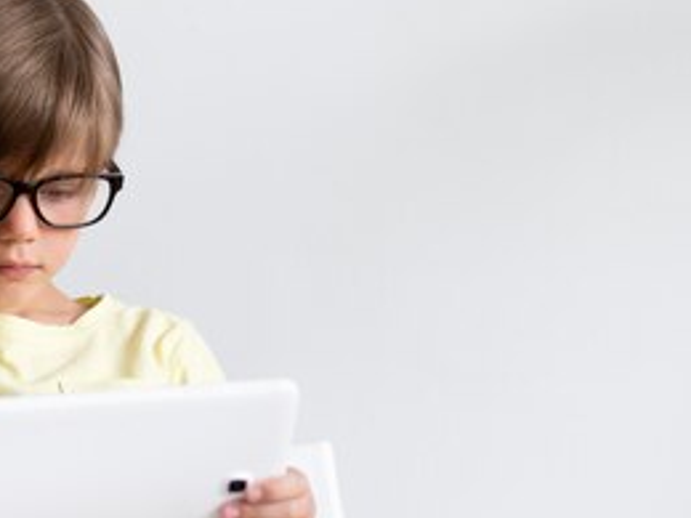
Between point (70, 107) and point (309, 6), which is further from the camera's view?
point (309, 6)

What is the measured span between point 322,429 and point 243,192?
0.28m

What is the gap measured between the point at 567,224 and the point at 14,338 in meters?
0.85

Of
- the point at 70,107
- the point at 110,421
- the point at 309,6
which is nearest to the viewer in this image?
the point at 110,421

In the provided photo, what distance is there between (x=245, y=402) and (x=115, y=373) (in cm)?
50

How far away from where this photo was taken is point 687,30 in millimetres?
2085

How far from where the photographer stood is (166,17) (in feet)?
6.65

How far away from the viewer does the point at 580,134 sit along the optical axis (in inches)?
82.0

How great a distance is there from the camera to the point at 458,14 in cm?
206

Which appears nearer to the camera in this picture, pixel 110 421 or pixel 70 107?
pixel 110 421

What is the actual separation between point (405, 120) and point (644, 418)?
0.43 metres

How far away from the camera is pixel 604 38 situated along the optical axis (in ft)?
6.81

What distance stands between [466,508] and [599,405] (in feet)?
0.61

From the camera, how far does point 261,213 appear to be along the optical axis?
206 centimetres

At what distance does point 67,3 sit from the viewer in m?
1.40

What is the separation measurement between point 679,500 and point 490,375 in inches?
10.2

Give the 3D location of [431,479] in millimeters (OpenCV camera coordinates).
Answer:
(96, 245, 2119)

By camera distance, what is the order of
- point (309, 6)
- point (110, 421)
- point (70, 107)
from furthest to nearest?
1. point (309, 6)
2. point (70, 107)
3. point (110, 421)

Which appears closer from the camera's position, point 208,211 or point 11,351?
point 11,351

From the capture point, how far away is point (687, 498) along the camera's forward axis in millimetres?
2151

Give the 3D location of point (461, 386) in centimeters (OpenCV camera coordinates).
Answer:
(13, 14, 211)

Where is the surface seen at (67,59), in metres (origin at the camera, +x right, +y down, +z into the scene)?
(-0.19, -0.14, 1.33)

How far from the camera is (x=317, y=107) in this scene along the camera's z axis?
6.74 ft
